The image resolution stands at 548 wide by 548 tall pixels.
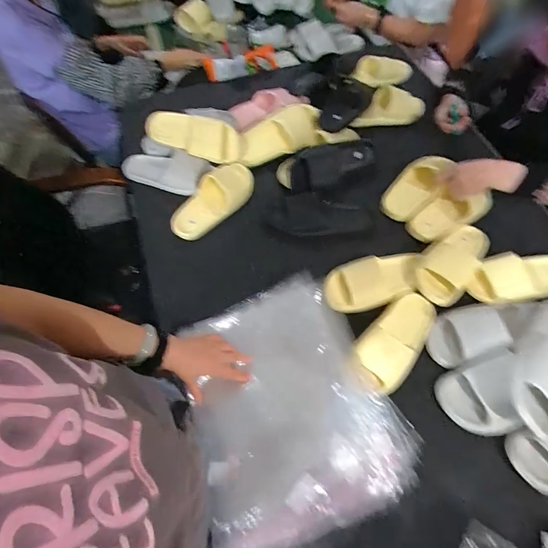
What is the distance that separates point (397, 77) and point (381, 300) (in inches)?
30.95

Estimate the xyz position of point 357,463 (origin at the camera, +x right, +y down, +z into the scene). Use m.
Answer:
(0.140, 0.316, 0.566)

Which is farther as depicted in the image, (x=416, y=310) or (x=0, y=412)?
(x=416, y=310)

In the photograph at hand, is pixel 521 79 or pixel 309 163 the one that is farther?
pixel 521 79

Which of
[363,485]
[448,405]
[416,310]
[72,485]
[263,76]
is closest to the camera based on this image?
[72,485]

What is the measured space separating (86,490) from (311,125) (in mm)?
907

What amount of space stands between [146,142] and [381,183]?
2.115 ft

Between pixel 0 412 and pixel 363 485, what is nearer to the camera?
pixel 0 412

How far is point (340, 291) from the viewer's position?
0.726m

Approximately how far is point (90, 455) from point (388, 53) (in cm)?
127.2

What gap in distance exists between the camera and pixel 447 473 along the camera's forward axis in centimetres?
59.2

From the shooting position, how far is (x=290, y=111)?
0.900 m

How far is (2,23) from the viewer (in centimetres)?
94.7

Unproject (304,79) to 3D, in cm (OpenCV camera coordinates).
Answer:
(9.5, -61.4, 106.9)

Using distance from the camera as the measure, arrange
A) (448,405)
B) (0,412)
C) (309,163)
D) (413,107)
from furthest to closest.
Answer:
(413,107), (309,163), (448,405), (0,412)

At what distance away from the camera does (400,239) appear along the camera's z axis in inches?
31.35

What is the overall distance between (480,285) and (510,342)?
13.9 centimetres

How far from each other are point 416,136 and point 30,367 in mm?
1080

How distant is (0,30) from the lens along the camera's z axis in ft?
3.157

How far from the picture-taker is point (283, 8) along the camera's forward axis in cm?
144.8

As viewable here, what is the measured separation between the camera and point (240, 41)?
3.652ft

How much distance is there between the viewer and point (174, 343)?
59.6cm

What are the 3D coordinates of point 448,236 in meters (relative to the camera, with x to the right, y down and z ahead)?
(0.401, -0.086, 0.778)
